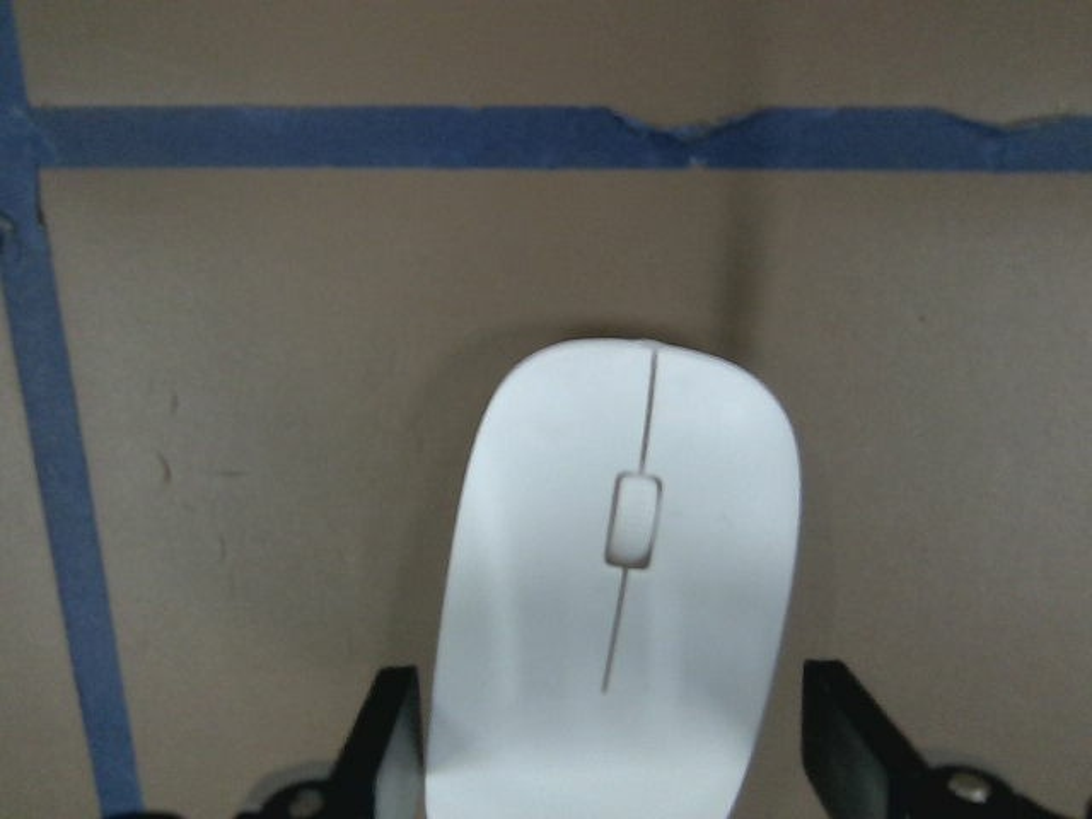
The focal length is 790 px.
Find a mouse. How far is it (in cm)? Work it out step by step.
Pixel: (627, 521)
Endpoints: (449, 567), (786, 610)
Size in the image = √((786 − 449)² + (610 − 567)²) = 340 px
Actual size ≈ 5.8 cm
Distance = focal length × actual size / size in the image = 790 × 5.8 / 340 = 13.5 cm
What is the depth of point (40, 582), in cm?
15.9
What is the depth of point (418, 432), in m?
0.149
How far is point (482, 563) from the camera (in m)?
0.134
